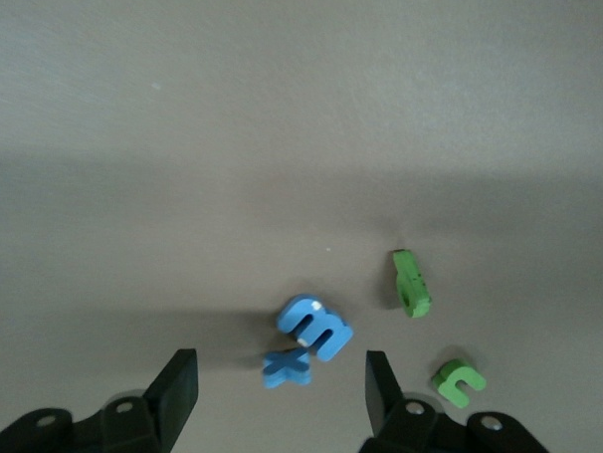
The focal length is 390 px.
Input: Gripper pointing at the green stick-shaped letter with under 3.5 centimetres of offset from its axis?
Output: no
